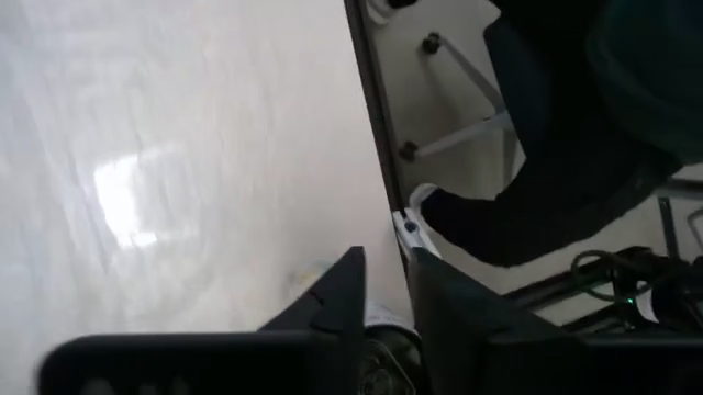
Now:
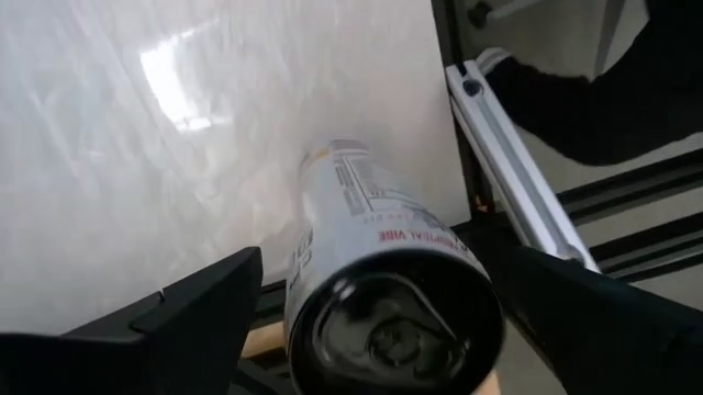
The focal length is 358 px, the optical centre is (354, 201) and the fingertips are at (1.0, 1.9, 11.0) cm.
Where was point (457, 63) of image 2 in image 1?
[400, 208]
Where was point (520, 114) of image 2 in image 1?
[448, 233]
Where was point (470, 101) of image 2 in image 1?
[410, 236]
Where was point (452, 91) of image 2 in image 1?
[397, 229]
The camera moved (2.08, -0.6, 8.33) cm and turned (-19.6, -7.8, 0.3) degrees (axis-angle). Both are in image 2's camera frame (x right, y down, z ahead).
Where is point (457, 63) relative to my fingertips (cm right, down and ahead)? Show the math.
Same point in image 1: (400, 208)
Lens distortion: small, but there's too little parallax to triangulate reliably
Depth by eye ≈ 23.9 cm
Right of the camera = (x − centre x) × depth / focal length = (457 − 354) × 23.9 / 358 = 6.9 cm
Down from the camera = (y − centre y) × depth / focal length = (63 − 201) × 23.9 / 358 = -9.2 cm
From the fingertips = (right, down, depth) − fingertips = (6.9, -9.2, 23.9) − (1.0, 1.9, 11.0) = (5.9, -11.1, 12.9) cm
Is that point where the fingertips would close? no
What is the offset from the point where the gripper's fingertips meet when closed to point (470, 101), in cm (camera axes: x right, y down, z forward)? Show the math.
Same point in image 1: (410, 236)
Lens distortion: small
With the camera's turn undone = (410, 236) rotated by (19.6, 7.8, -0.3) degrees = (464, 110)
Parallax in y = 110 − 101 = 9 px, too small to triangulate
Depth by eye ≈ 22.5 cm
Right of the camera = (x − centre x) × depth / focal length = (470 − 354) × 22.5 / 358 = 7.3 cm
Down from the camera = (y − centre y) × depth / focal length = (101 − 201) × 22.5 / 358 = -6.3 cm
From the fingertips = (right, down, depth) − fingertips = (7.3, -6.3, 22.5) − (1.0, 1.9, 11.0) = (6.3, -8.2, 11.5) cm
Is that point where the fingertips would close? no
